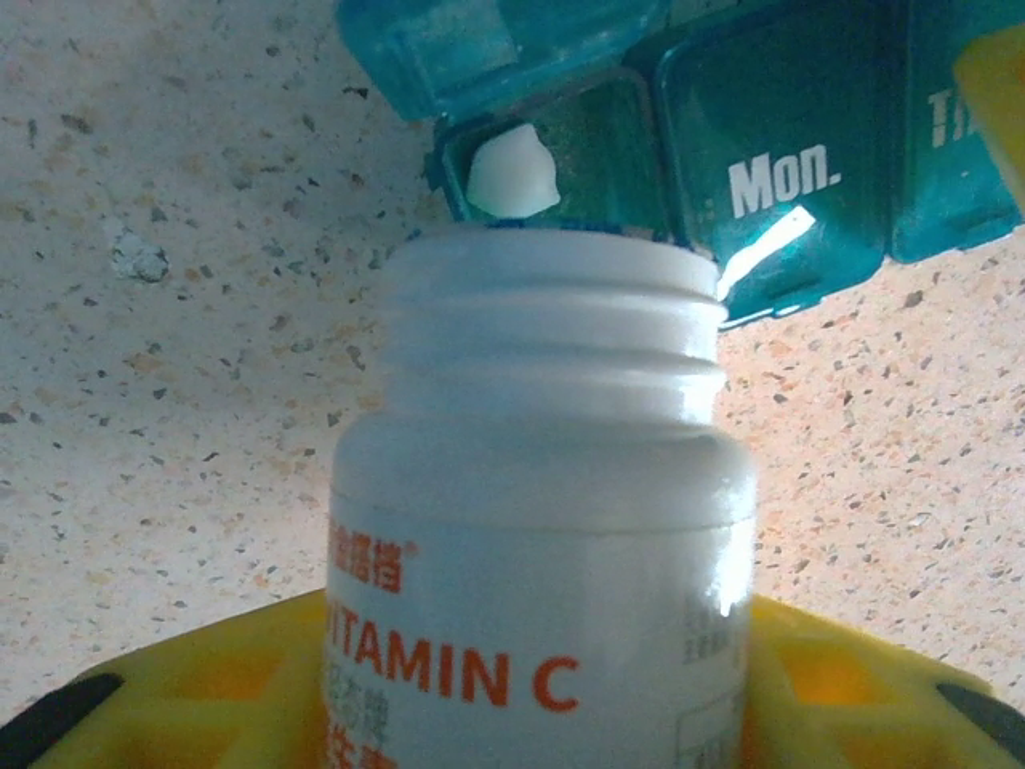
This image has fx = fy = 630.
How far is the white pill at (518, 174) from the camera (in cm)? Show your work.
True size: about 1.2 cm
Edge pixels: (467, 198), (551, 159)
Size in pixels = sqrt((551 - 467)^2 + (198 - 159)^2) = 93 px
Depth = focal length * true size / size in pixels = 630 * 1.2 / 93 = 8.1 cm
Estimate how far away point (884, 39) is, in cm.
7.4
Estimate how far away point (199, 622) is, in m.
0.14
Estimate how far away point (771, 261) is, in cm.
8.5
